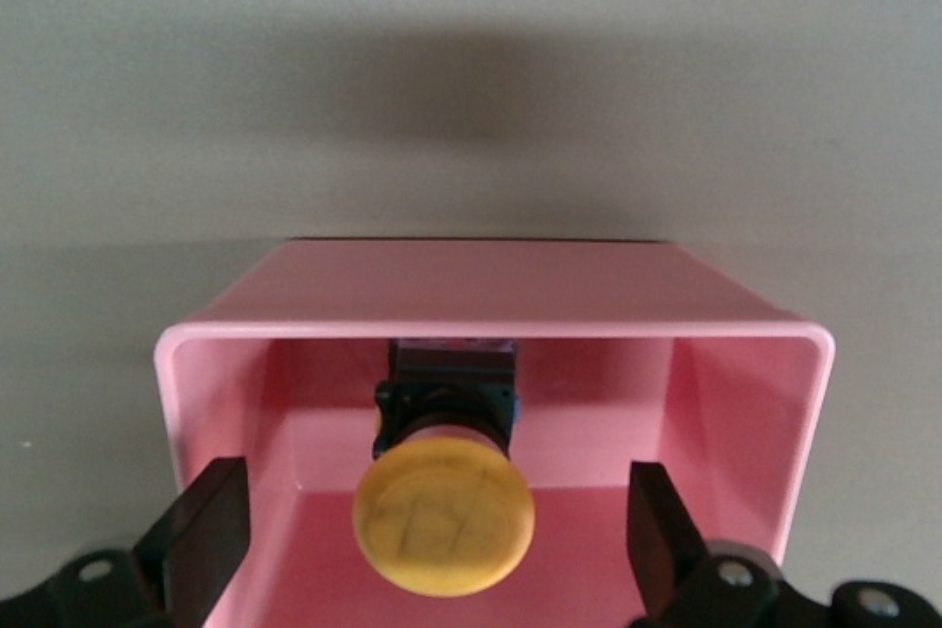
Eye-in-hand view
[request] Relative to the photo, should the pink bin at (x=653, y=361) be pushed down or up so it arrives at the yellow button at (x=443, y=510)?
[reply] Down
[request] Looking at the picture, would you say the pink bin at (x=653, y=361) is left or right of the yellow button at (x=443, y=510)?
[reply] Right
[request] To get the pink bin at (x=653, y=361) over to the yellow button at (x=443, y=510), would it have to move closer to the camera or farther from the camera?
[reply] Closer
